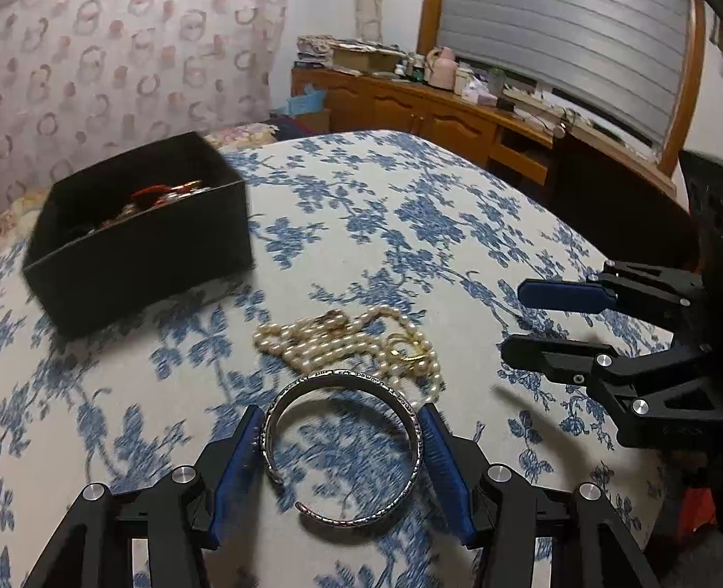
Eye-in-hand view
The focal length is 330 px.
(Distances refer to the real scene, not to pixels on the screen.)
| distance the spot at pixel x=437, y=132 to the spot at pixel x=142, y=317 | 145.7 cm. |
| distance camera to the spot at pixel x=506, y=246 | 24.8 cm. |
| greater camera distance (the spot at pixel x=364, y=398, the spot at pixel x=437, y=132) | The spot at pixel x=437, y=132. |
